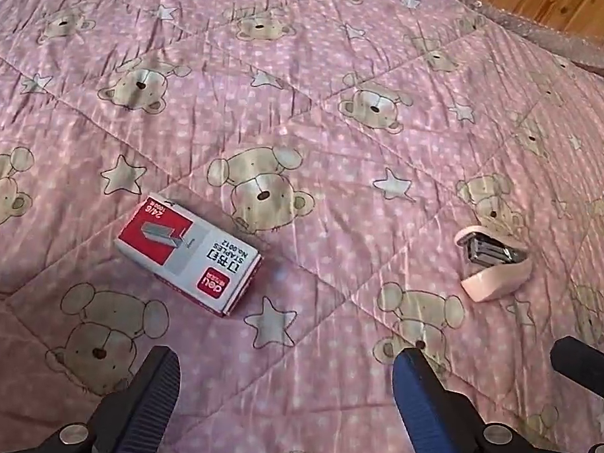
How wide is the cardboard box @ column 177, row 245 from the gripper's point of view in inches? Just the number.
1.5
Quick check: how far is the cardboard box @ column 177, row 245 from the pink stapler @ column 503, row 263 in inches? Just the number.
8.0
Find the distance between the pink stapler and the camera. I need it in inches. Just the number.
9.5
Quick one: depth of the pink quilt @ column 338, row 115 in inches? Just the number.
11.4
